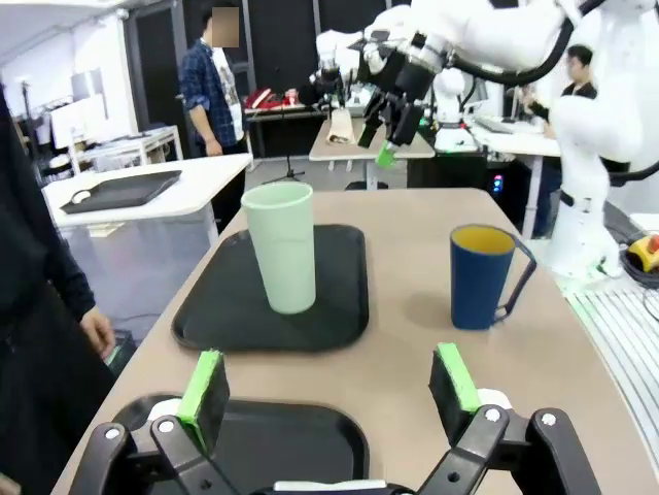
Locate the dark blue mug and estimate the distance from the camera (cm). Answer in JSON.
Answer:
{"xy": [483, 274], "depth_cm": 39.3}

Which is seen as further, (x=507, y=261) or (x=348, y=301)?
(x=348, y=301)

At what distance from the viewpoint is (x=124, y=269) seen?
255.3cm

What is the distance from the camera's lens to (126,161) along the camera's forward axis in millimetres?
3686

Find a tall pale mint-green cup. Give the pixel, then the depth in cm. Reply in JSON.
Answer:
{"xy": [280, 246], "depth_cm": 44.3}

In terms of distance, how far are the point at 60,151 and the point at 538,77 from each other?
490.2 centimetres

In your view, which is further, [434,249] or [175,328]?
[434,249]

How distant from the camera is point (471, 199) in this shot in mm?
827

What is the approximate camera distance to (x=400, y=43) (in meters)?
0.476

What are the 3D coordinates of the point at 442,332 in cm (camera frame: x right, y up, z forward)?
(14.2, -9.7, 44.6)

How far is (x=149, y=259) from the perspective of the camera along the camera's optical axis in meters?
2.685

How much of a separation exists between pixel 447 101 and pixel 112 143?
3.838m

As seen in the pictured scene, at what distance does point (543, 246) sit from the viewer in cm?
83.2

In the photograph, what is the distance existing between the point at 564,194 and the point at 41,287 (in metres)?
0.979

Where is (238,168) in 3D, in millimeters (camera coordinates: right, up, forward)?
(-317, 302, 1255)

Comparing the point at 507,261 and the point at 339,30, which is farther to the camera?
the point at 339,30

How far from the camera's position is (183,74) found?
1.879 m

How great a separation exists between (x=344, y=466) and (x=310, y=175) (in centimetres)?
376.5

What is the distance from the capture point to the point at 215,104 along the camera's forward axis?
2017mm
